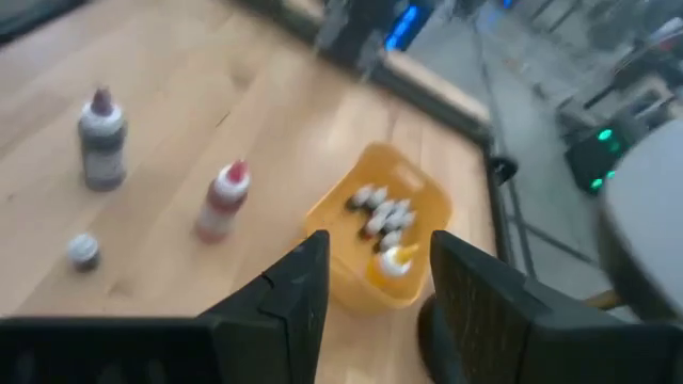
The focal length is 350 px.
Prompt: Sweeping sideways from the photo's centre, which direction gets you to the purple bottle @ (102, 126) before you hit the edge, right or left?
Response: left

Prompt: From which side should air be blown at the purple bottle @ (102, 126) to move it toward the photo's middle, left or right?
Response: left

